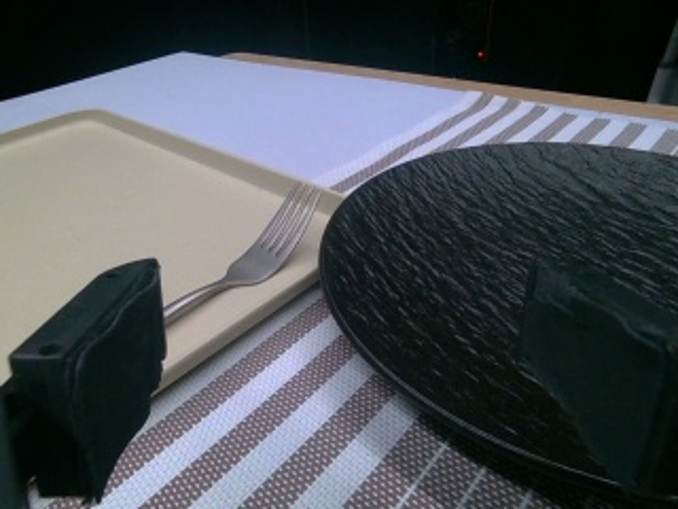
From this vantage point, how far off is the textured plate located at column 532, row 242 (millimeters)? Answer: 222 millimeters.
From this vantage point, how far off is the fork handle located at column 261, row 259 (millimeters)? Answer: 228 millimeters.
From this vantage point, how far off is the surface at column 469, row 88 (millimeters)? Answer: 501 millimeters.
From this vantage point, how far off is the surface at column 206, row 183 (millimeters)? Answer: 305 millimeters.
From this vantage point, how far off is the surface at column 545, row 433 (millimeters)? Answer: 130 millimeters.
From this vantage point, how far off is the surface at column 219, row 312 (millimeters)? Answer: 200 millimeters.
